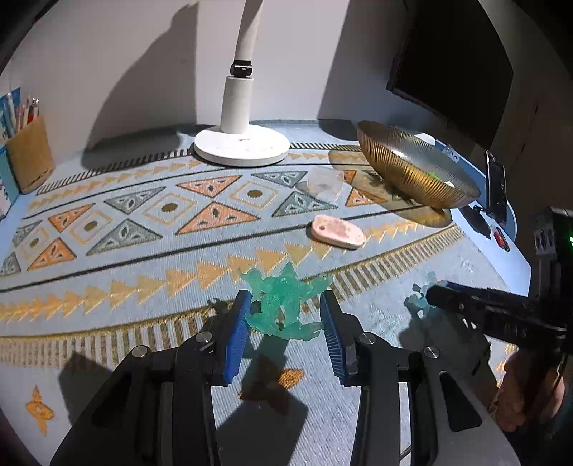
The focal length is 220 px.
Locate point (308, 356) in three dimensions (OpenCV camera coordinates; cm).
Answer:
(1.7, 8.0, 13.4)

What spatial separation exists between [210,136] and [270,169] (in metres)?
0.124

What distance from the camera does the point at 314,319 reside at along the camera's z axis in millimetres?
152

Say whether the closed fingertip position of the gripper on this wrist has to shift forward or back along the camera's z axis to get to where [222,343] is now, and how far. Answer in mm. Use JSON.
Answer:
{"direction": "back", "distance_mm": 56}

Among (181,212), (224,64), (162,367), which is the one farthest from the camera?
(224,64)

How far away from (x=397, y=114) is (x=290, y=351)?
0.677m

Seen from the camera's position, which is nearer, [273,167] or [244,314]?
[244,314]

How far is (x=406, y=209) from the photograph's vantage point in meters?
0.298

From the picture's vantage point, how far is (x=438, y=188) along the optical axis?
0.242 metres

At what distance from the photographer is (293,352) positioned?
13.5 cm

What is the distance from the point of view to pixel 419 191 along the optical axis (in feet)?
0.877

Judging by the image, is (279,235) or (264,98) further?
(264,98)

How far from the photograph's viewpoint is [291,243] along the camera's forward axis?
0.206 m

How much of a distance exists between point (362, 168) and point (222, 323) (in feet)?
1.212

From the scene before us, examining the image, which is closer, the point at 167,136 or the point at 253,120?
the point at 167,136

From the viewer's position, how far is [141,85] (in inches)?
9.97

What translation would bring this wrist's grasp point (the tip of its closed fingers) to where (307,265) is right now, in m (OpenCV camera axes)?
(0.020, -0.012, 0.061)

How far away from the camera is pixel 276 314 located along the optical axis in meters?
0.112

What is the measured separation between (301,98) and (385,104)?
0.263 metres

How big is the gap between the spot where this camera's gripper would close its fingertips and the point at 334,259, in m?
0.087

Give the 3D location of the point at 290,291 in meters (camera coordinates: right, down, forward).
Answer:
(0.004, 0.029, 0.120)

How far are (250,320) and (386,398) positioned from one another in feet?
0.251

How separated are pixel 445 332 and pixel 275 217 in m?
0.213

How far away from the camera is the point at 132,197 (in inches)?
8.34

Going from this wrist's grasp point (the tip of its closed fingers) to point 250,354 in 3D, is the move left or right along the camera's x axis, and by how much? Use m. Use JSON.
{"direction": "left", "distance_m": 0.022}

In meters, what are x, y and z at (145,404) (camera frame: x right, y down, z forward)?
(-0.042, 0.050, 0.042)

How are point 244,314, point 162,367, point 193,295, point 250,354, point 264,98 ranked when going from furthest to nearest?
point 264,98 → point 193,295 → point 250,354 → point 244,314 → point 162,367
